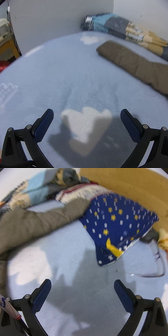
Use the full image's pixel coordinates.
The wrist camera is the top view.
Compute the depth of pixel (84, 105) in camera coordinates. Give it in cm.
About 14.5 cm from the camera.
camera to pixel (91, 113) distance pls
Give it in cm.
13.4 cm.
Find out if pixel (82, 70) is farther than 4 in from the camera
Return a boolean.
true
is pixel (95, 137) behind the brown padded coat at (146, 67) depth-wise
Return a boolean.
false
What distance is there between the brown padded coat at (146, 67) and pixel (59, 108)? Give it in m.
About 0.270 m apart.
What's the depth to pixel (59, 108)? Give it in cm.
Its depth is about 14.1 cm.
